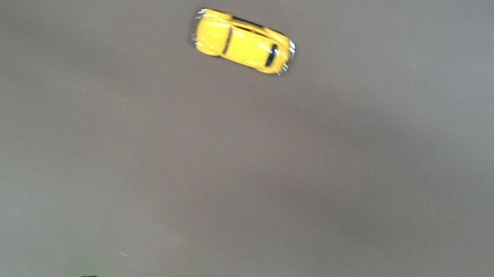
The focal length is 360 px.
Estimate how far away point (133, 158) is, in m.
0.49
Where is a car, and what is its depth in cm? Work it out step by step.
Location: (241, 40)
Edges: (196, 27), (291, 57)
Apparent size = √((291 - 196)² + (57 - 27)²) = 100 px
Actual size ≈ 10.8 cm
Depth = focal length · actual size / apparent size = 360 · 10.8 / 100 = 38.9 cm
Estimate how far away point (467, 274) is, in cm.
52.8
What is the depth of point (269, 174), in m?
0.48
